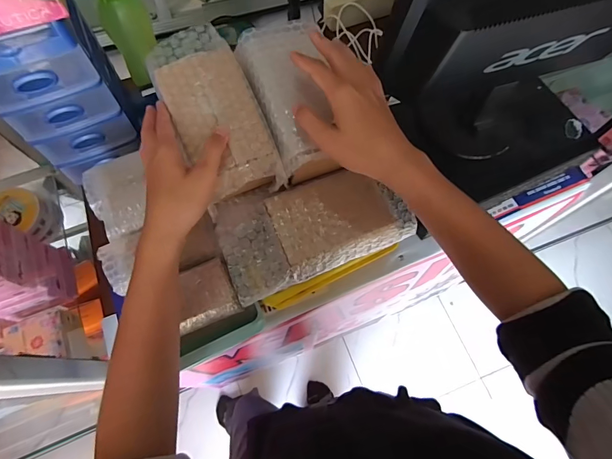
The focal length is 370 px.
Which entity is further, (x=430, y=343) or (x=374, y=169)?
(x=430, y=343)

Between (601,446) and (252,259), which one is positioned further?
(252,259)

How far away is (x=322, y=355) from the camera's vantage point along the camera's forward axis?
125.9 cm

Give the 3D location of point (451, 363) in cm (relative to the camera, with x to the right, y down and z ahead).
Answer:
(48.4, 44.7, 121.3)

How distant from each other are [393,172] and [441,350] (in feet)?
3.554

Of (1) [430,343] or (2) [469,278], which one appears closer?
(2) [469,278]

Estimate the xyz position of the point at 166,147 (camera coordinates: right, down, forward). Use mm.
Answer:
(-128, -75, 335)

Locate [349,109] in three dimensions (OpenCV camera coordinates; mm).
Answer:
(37, -103, 315)

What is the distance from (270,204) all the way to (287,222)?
2.9cm

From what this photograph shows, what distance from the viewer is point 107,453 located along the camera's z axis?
1.002 ft

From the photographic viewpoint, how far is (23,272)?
42.5cm

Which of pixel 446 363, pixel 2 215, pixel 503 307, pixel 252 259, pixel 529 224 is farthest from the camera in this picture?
pixel 446 363

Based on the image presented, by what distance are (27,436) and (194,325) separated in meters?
1.232

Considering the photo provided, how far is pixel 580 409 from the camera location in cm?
26.3

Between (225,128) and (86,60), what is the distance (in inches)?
8.87

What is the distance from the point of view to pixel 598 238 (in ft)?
4.563

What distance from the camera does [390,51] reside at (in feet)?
1.284

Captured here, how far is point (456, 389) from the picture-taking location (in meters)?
1.203

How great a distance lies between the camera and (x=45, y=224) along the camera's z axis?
0.516 metres

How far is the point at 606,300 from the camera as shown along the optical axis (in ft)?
4.351

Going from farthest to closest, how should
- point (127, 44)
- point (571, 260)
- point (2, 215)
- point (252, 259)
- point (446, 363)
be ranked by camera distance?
point (571, 260), point (446, 363), point (127, 44), point (2, 215), point (252, 259)

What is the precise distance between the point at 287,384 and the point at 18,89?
3.600 feet

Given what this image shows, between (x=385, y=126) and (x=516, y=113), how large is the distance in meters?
0.361
